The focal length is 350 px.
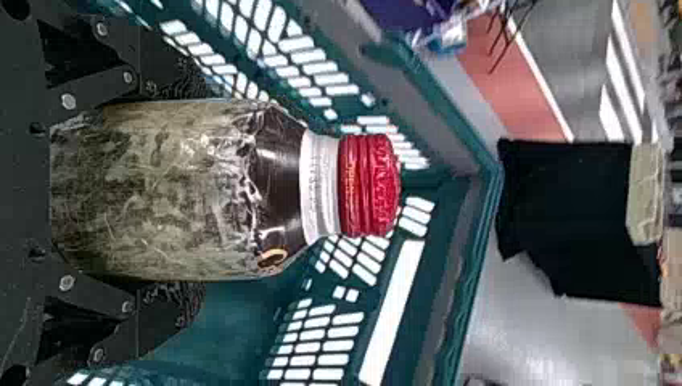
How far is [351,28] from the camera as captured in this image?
23.9 centimetres

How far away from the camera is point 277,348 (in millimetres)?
421

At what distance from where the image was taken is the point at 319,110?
0.343 meters

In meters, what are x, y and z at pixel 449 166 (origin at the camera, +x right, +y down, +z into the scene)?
(0.106, -0.025, 0.339)

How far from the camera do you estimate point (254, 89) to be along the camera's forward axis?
0.350 m

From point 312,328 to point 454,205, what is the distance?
20.9 centimetres

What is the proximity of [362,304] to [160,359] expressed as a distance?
21.9 cm

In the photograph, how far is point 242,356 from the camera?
0.415m

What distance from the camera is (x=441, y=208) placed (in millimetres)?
346

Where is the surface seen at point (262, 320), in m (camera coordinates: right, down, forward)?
(-0.098, 0.162, 0.435)

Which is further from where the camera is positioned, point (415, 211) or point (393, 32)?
point (415, 211)

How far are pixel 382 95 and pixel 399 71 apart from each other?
0.031 m

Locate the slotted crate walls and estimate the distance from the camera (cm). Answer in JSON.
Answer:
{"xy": [473, 234], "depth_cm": 30.3}

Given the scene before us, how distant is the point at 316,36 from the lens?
0.831 feet

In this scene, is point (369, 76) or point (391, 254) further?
point (391, 254)

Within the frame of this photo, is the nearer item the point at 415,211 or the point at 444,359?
the point at 444,359

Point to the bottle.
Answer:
(185,188)

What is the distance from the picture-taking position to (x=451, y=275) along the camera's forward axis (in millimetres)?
298

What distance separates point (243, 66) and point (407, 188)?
212 millimetres
